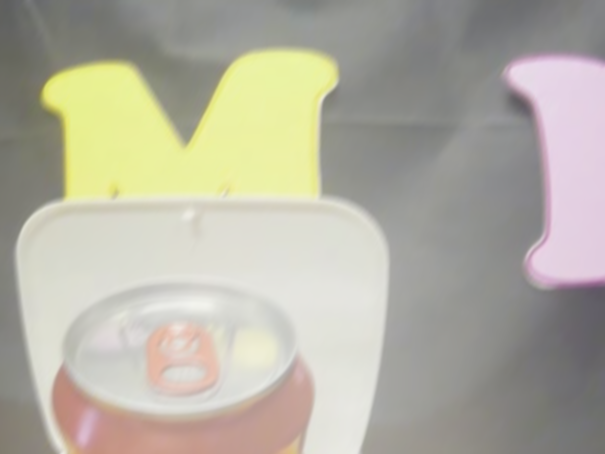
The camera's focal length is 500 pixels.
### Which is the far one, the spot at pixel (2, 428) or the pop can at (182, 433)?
spot at pixel (2, 428)

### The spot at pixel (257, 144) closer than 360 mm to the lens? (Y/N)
N.

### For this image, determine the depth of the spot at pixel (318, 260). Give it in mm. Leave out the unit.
235

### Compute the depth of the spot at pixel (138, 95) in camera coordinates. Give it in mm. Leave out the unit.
537

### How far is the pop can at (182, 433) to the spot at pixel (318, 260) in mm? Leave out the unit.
154

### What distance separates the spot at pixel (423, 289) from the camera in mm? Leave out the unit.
529

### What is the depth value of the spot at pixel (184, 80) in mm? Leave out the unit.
538

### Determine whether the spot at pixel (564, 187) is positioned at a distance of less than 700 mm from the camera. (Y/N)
Y.

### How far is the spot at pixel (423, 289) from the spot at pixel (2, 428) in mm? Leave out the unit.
587

